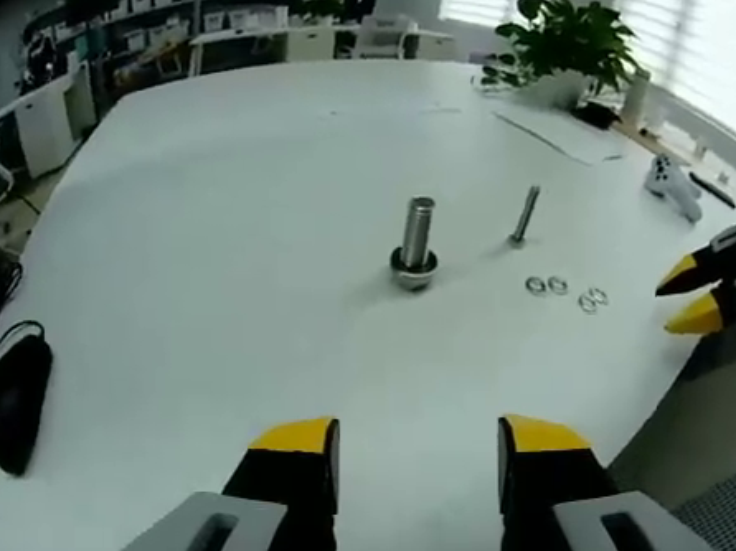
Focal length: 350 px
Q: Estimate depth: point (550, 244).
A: Approximately 31 centimetres
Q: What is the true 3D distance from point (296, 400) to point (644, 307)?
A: Approximately 31 centimetres
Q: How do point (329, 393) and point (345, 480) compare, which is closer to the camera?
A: Point (345, 480)
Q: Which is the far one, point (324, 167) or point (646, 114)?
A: Point (646, 114)
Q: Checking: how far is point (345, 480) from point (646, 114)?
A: Approximately 138 centimetres
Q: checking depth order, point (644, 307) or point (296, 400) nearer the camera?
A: Point (296, 400)
